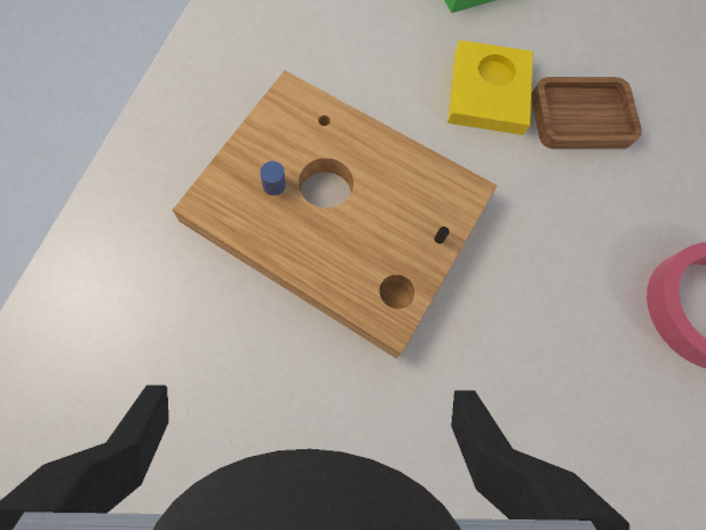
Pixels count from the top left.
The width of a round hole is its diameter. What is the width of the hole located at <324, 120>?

11 mm

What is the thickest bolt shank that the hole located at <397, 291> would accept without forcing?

27 mm

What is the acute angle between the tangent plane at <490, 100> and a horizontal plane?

0°

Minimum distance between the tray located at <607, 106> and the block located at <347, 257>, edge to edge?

78 mm

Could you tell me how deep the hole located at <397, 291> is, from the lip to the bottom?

24 mm

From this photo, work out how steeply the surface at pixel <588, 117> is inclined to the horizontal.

0°

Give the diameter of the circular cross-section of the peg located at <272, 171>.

19 mm

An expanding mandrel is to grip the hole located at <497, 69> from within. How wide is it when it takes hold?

35 mm

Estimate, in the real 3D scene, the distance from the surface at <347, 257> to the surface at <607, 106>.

291 mm

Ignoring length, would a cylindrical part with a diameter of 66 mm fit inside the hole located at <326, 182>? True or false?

false

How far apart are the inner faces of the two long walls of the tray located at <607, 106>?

56 mm

